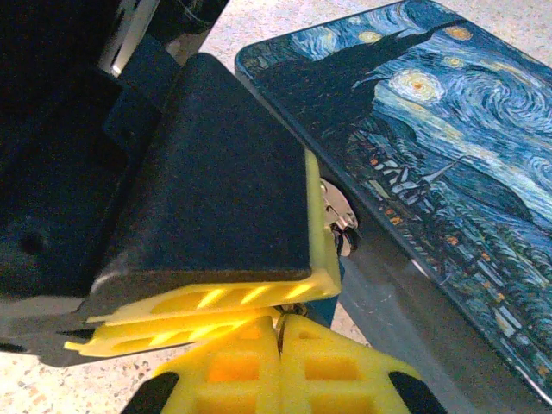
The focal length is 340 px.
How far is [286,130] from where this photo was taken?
8.0 cm

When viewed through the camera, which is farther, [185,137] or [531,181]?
[531,181]

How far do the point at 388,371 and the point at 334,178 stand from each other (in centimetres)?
6.6

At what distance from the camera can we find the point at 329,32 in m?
0.161

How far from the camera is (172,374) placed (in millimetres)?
63

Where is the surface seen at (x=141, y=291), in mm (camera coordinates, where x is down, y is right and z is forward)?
(11, -19, 46)

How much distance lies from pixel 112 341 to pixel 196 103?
5.0 cm

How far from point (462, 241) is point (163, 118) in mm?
91

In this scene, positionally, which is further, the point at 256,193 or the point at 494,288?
the point at 494,288

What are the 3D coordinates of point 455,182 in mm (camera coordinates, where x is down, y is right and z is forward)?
(-10, 61, 114)

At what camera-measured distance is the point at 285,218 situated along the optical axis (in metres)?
0.064

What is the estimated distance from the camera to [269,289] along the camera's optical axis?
0.066m

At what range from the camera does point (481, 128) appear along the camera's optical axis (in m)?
0.129

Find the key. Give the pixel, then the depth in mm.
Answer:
[281, 321], 87 mm

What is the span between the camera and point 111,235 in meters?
0.048

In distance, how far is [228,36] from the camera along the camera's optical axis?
293mm

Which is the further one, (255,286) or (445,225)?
(445,225)
